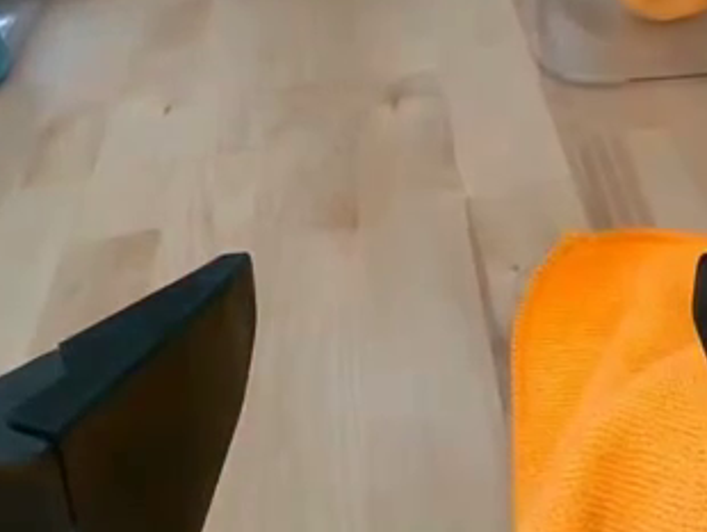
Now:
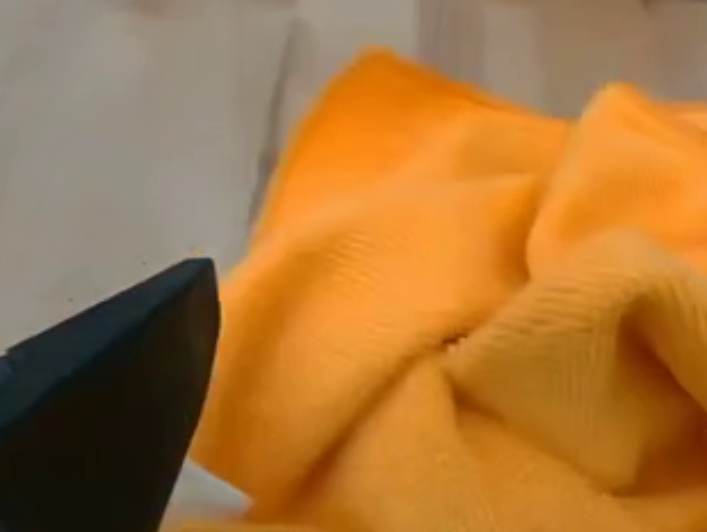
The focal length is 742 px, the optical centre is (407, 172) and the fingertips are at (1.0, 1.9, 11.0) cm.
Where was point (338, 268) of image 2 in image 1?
[630, 463]
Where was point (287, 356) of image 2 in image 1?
out of view
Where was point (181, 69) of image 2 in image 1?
[391, 275]
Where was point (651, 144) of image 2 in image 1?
out of view
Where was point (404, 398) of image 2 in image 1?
out of view
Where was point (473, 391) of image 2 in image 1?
out of view
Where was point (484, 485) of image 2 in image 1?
out of view
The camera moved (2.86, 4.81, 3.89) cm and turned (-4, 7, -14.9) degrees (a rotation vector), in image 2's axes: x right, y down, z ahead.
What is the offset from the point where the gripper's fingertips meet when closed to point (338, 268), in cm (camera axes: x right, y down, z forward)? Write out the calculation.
Same point in image 1: (630, 463)
Lens distortion: small
With the camera's turn undone = (630, 463) rotated by (4, -7, 14.9) degrees = (460, 433)
Disparity in y = 433 − 268 = 165 px
Pixels from centre = 433 − 172 = 261 px
Depth = (focal length × move down − pixels from centre × move ahead) ÷ disparity = (742 × 4.81 − 261 × 3.89) ÷ 165 = (3569.02 − 1015.29) ÷ 165 = 2553.73 ÷ 165 = 15.5 cm
Right of the camera = (x − centre x) × depth ÷ focal length = (338 − 407) × 15.5 ÷ 742 = -1.4 cm
Down from the camera = (y − centre y) × depth ÷ focal length = (268 − 172) × 15.5 ÷ 742 = 2.0 cm
From the fingertips = (right, down, depth) − fingertips = (-1.4, 2.0, 15.5) − (1.0, 1.9, 11.0) = (-2.4, 0.1, 4.5) cm
Would the fingertips close on that exact spot? no
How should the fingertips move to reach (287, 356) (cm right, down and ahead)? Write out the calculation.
Same point in image 1: out of view, so can't triangulate
Depth by eye ≈ 14.6 cm
Right of the camera = (x − centre x) × depth ÷ focal length = (287 − 407) × 14.6 ÷ 742 = -2.4 cm
Down from the camera = (y − centre y) × depth ÷ focal length = (356 − 172) × 14.6 ÷ 742 = 3.6 cm
From the fingertips = (right, down, depth) − fingertips = (-2.4, 3.6, 14.6) − (1.0, 1.9, 11.0) = (-3.4, 1.7, 3.6) cm
Would the fingertips close on that exact spot? no
